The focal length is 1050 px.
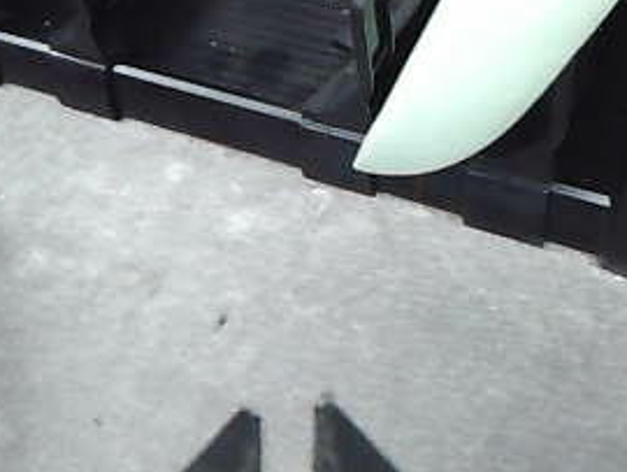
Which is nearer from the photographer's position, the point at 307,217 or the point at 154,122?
the point at 307,217

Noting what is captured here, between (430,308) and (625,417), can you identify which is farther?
(430,308)

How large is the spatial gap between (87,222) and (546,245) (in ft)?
0.456

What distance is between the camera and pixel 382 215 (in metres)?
0.307

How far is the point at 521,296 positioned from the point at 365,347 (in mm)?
44

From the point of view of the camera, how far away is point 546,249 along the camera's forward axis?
29.1cm

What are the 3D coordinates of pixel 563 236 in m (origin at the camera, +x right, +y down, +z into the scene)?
(0.068, 0.000, 0.288)

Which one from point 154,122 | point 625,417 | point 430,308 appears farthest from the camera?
point 154,122

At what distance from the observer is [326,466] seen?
0.110m

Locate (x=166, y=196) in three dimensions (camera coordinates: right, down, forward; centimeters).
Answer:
(-4.6, -1.2, 32.4)

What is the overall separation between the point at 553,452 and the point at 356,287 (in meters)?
0.069

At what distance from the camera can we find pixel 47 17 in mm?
356

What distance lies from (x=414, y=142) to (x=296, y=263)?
0.093 metres

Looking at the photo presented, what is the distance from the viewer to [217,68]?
1.118 feet

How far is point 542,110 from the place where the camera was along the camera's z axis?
0.256 m

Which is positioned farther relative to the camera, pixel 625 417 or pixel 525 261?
pixel 525 261

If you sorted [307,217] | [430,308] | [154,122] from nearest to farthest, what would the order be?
[430,308]
[307,217]
[154,122]

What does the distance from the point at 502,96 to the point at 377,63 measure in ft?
0.262

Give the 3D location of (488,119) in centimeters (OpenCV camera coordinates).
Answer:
(3.5, -2.3, 21.0)

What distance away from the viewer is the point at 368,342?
28.6 centimetres

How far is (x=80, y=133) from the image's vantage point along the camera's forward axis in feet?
1.129

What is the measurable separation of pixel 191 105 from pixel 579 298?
12.9 cm

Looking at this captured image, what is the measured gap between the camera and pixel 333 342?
11.32 inches
